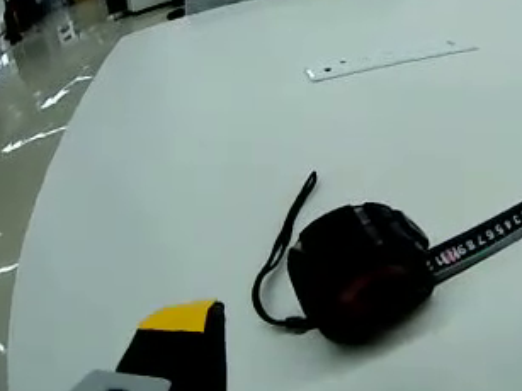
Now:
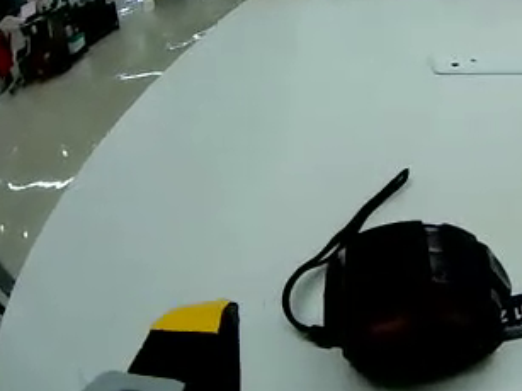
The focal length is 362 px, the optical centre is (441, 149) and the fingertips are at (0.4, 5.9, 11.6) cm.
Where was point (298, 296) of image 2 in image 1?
[265, 296]
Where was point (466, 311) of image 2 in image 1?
[404, 263]
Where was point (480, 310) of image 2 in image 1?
[414, 259]
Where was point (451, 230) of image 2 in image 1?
[372, 206]
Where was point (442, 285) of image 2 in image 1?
[382, 246]
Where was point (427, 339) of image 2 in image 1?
[376, 293]
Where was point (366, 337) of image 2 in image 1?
[331, 305]
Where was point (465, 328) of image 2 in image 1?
[408, 276]
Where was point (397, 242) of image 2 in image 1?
[338, 223]
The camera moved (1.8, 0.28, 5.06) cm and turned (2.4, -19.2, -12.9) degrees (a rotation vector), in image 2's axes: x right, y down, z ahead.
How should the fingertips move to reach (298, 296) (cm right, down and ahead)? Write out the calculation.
Match in image 1: (265, 296)
Lens distortion: too large to triangulate
Depth ~ 20.9 cm
Right of the camera ~ -9.3 cm
Down from the camera ~ 9.6 cm
Offset = (right, down, depth) - fingertips = (-9.3, 9.6, 20.9) - (0.4, 5.9, 11.6) = (-9.7, 3.7, 9.3) cm
Is that point where the fingertips would close? no
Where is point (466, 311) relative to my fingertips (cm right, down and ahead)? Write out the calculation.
Match in image 1: (404, 263)
Lens distortion: too large to triangulate
Depth ~ 14.5 cm
Right of the camera ~ 1.1 cm
Down from the camera ~ 7.0 cm
Offset = (right, down, depth) - fingertips = (1.1, 7.0, 14.5) - (0.4, 5.9, 11.6) = (0.7, 1.1, 2.9) cm
Is that point where the fingertips would close? no
